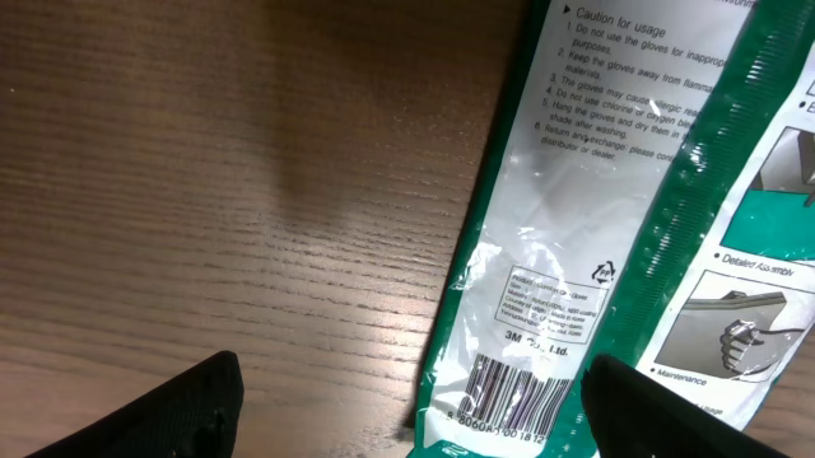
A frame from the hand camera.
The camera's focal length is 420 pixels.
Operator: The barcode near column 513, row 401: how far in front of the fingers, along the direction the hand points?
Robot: Approximately 3.8cm.
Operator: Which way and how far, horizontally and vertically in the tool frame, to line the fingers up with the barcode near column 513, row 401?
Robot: Right by 3.9cm / down by 5.2cm.
